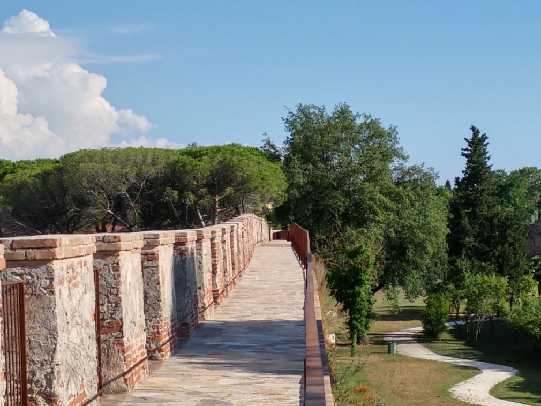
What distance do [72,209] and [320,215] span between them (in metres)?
18.4

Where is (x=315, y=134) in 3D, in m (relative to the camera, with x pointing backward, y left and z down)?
(-37.85, -2.00, -3.03)

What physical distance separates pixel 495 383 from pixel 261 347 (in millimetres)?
23421

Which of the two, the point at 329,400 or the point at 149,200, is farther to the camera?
the point at 149,200

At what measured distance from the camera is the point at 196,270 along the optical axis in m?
12.6

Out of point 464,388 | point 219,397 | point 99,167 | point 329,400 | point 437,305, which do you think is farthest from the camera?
point 99,167

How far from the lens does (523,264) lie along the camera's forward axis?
153 ft

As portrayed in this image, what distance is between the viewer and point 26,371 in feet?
20.2

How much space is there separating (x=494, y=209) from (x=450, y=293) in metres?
7.84

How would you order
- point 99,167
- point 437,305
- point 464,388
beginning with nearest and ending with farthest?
point 464,388
point 437,305
point 99,167

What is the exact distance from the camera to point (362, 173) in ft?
123

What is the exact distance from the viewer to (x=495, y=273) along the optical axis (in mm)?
45713

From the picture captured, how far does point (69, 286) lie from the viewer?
21.2ft

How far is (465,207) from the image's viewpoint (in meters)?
47.6

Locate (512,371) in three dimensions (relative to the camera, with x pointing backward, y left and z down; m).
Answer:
(-34.00, -9.90, 6.92)

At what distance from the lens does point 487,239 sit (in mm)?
46805

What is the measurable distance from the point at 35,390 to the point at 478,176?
1742 inches

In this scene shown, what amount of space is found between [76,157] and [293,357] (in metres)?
43.2

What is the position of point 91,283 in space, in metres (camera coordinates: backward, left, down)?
(-7.05, 1.48, 0.67)

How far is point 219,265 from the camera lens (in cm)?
1563

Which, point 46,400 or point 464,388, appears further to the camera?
point 464,388

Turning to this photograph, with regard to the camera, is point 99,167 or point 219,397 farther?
point 99,167

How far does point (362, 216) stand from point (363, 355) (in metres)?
6.14
